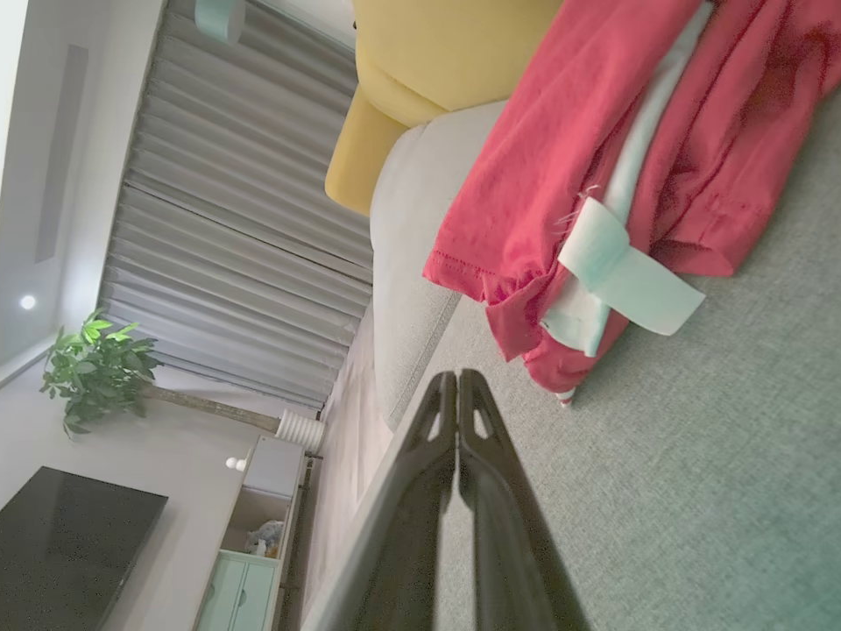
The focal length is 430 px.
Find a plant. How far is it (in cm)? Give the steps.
Location: (97, 373)
Edge pixels: (83, 322), (112, 414)
Size in pixels = sqrt((112 - 83)^2 + (414 - 322)^2) = 96 px
True size ≈ 67.6 cm
Depth = focal length * true size / size in pixels = 430 * 67.6 / 96 = 302.8 cm
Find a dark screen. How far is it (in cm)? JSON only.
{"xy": [42, 544], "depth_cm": 205.3}
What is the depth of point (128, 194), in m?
3.22
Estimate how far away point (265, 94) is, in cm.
310.4
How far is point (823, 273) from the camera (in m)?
0.12
